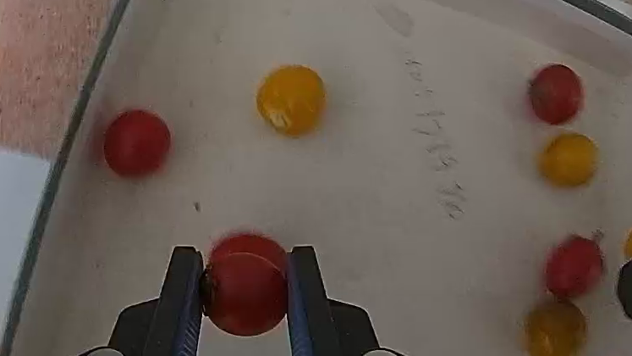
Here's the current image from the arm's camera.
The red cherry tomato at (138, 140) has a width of 2.0 cm.
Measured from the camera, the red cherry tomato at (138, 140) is 15.4 cm away.
